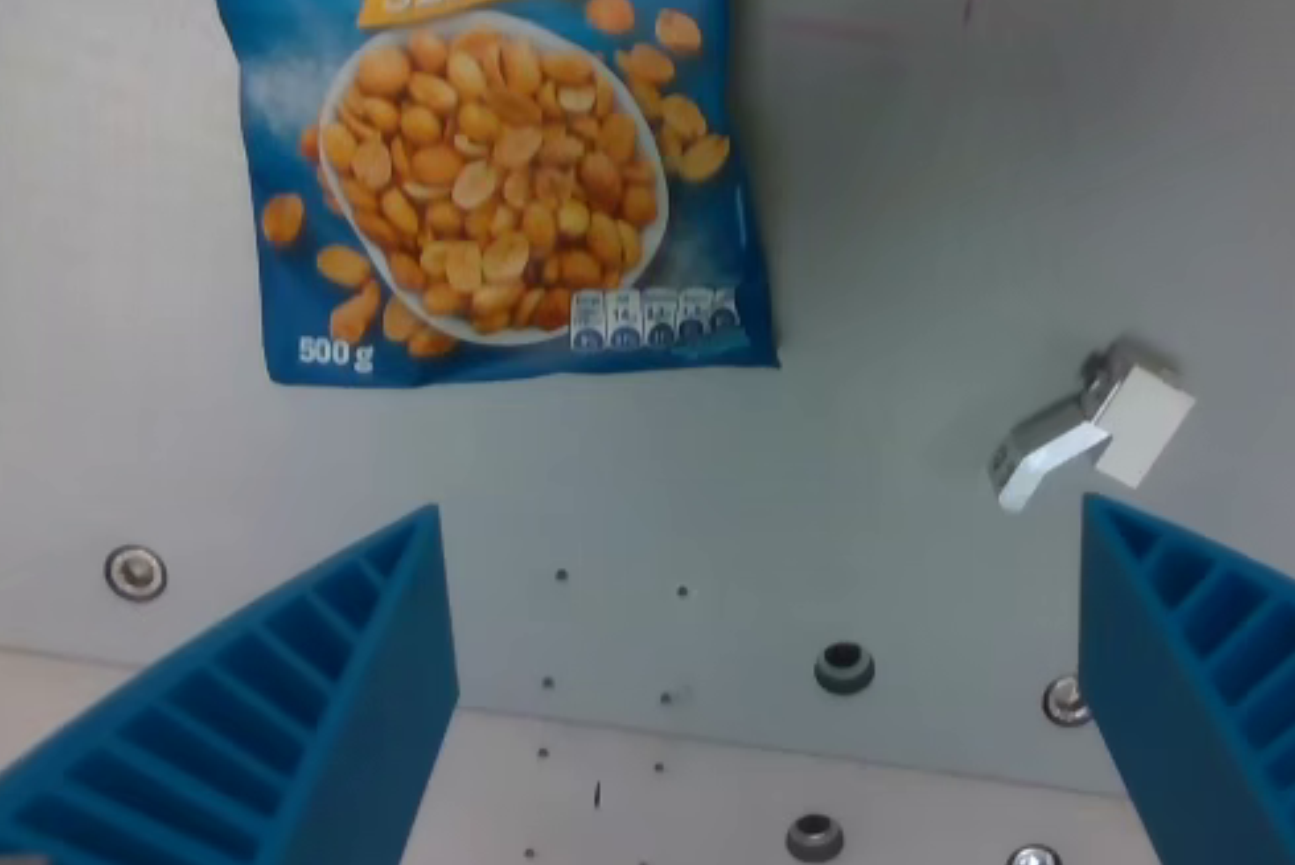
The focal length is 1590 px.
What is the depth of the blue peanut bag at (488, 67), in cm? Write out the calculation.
Actual size ≈ 12.3 cm
Opposite edges: (241, 91), (725, 45)
Size in the image = sqrt((725 - 241)^2 + (91 - 45)^2) = 486 px
Distance from the camera = focal length * actual size / size in the image = 1590 * 12.3 / 486 = 40.2 cm
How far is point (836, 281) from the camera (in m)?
0.44
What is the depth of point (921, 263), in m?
0.44
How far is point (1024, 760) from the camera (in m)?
0.50
